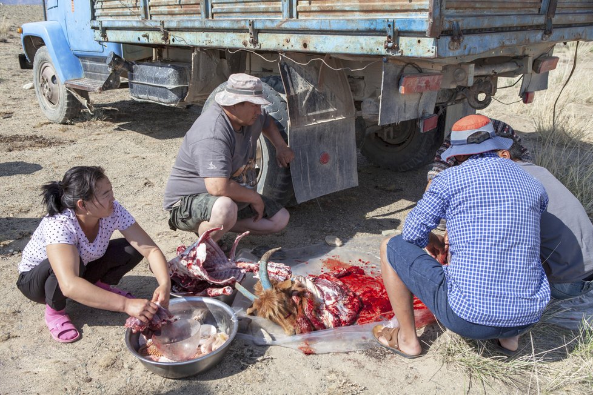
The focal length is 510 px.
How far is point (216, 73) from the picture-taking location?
200 inches

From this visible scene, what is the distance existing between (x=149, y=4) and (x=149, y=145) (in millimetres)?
2125

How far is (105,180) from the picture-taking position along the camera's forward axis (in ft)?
9.02

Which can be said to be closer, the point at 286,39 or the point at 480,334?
the point at 480,334

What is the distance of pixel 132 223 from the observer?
305 cm

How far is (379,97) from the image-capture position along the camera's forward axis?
3691 mm

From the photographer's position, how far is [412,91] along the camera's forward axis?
136 inches

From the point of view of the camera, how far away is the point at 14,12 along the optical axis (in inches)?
883

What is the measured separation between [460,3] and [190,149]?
1.94 metres

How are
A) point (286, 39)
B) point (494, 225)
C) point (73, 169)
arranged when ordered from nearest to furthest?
point (494, 225) → point (73, 169) → point (286, 39)

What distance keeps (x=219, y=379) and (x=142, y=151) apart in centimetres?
429

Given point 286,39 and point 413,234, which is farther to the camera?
point 286,39

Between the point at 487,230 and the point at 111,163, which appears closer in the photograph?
the point at 487,230

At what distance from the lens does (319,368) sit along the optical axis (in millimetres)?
2676

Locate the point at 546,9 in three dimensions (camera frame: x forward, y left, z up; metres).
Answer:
(3.78, -1.84, 1.39)

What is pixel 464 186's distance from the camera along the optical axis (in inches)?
91.6

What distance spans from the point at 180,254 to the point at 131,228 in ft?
1.16

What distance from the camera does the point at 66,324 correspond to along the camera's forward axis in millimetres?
2938

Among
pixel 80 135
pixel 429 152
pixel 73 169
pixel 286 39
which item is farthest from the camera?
pixel 80 135

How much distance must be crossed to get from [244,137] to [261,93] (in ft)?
1.16

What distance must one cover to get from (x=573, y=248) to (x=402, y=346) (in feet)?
3.47

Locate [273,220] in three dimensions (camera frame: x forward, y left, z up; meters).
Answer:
(3.88, 0.18, -0.17)

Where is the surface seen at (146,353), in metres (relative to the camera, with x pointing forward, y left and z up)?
(2.71, 0.79, -0.82)
